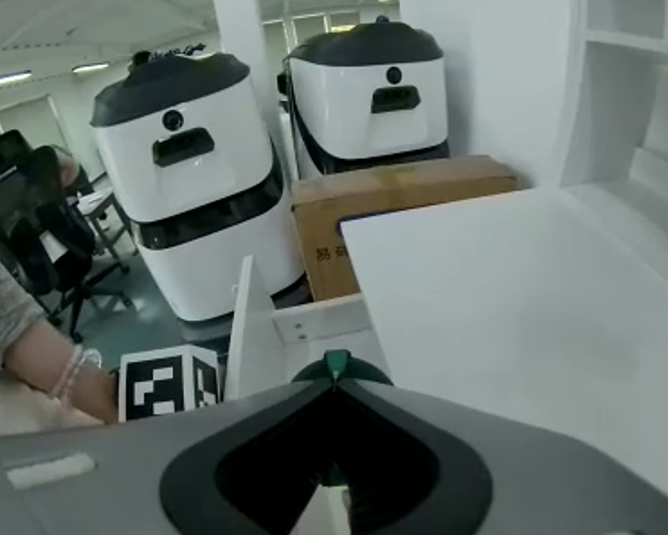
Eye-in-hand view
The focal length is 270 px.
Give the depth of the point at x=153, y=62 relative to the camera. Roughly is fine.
Around 50 cm.

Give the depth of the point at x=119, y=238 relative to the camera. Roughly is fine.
Around 203 cm.

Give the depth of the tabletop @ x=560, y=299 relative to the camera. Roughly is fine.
Around 22 cm.

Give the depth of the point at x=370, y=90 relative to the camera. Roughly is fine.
Around 71 cm.

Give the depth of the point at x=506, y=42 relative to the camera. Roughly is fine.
Around 55 cm.

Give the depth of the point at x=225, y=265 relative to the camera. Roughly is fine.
Around 87 cm.

